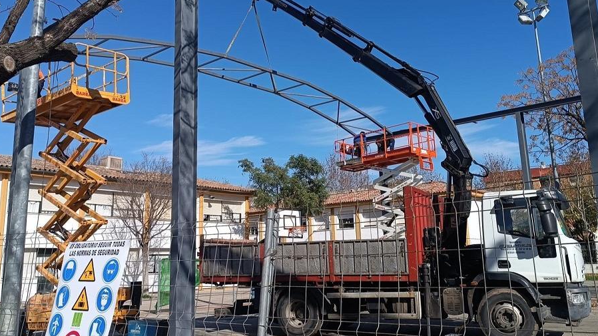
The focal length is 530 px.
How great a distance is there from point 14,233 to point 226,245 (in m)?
6.03

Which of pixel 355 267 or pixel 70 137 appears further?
pixel 70 137

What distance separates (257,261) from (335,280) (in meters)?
1.81

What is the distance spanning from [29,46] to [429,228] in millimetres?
8075

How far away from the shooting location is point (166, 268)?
486 inches

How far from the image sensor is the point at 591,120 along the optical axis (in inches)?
167

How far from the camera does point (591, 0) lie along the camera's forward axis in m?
4.34

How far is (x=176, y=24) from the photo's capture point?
7.90 m

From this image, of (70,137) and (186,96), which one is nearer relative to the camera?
(186,96)

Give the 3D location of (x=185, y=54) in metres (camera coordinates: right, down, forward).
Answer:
(-1.67, -1.67, 7.75)

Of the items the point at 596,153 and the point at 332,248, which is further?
the point at 332,248

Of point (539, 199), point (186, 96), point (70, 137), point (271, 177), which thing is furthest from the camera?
point (271, 177)

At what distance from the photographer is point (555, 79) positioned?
18635 millimetres

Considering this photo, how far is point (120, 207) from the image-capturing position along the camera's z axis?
27.6m

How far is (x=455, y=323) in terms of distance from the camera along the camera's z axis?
12.7 metres

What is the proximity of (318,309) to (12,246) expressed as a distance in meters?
6.40

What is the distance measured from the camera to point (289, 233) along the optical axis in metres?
14.6

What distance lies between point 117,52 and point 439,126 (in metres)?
8.07

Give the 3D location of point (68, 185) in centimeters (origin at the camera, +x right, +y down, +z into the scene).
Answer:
(-1107, 87, 2527)

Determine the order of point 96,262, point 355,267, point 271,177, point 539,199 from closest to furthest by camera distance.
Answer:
point 96,262 < point 539,199 < point 355,267 < point 271,177

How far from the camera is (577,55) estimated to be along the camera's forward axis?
14.4 ft

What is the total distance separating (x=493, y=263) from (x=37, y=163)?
2384 cm

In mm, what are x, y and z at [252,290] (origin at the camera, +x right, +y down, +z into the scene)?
(-1078, 2843, 12313)
